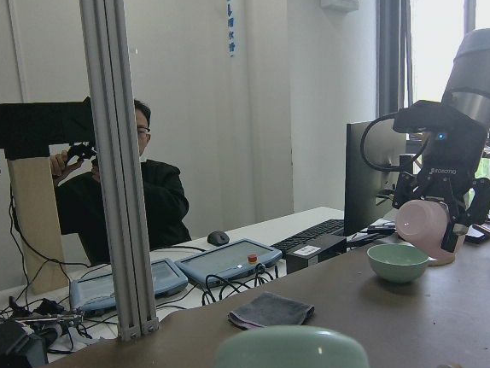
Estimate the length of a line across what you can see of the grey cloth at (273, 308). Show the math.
True span ~ 15.9 cm
Edge pixels: (229, 313), (312, 305)
Span in pixels = sqrt((312 - 229)**2 + (313 - 305)**2) = 83 px
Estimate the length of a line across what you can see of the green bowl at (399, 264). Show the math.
True span ~ 11.9 cm
Edge pixels: (370, 263), (427, 263)
Span in pixels = 427 - 370 = 57 px
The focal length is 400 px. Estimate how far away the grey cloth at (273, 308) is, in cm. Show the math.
Distance from the camera = focal length * true span / span in pixels = 400 * 15.9 / 83 = 76.6 cm
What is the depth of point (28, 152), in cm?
110.3
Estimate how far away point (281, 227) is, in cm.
166.2
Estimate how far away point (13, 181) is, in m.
1.101
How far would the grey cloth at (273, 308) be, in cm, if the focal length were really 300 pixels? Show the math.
Distance from the camera = focal length * true span / span in pixels = 300 * 15.9 / 83 = 57.5 cm
